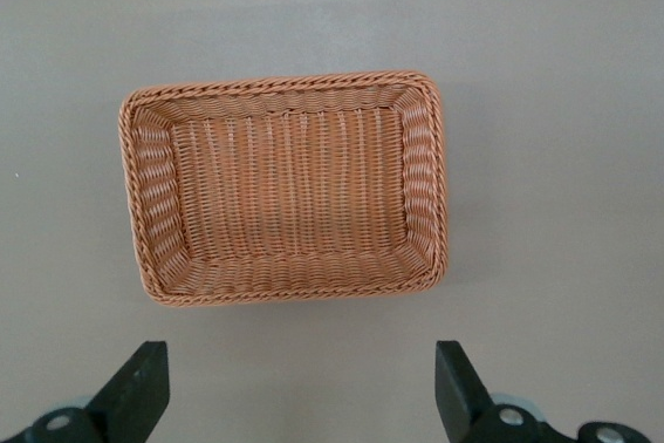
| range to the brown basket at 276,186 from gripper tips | 39.0 cm |
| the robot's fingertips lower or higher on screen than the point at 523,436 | higher |
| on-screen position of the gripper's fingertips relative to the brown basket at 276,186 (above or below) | below |
